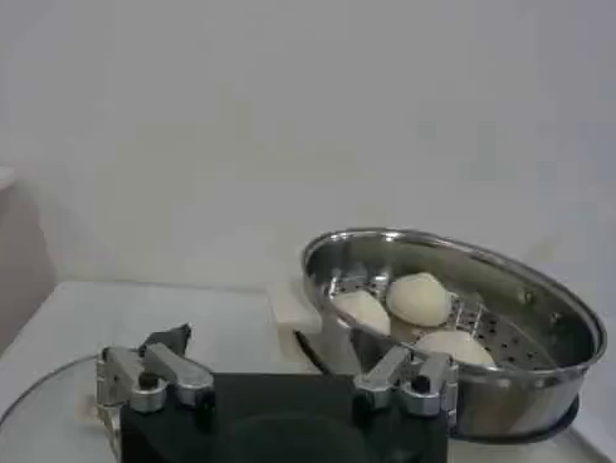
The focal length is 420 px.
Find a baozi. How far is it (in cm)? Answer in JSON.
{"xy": [419, 298], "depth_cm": 48.3}
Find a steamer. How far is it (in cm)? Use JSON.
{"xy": [532, 376], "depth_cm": 30.6}
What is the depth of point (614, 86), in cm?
65.9
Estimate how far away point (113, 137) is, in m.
0.69
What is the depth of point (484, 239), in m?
0.77
